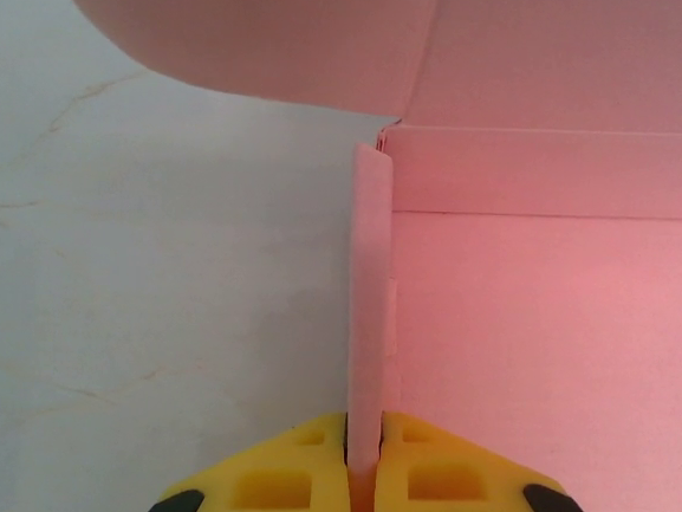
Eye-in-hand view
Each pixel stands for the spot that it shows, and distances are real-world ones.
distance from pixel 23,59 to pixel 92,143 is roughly 2.8 centimetres
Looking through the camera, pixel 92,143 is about 11.6 centimetres away.
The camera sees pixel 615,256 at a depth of 11.7 centimetres.
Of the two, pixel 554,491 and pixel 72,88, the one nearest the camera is pixel 554,491.
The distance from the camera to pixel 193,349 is 10.9 centimetres.
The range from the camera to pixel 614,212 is 11.4 centimetres.
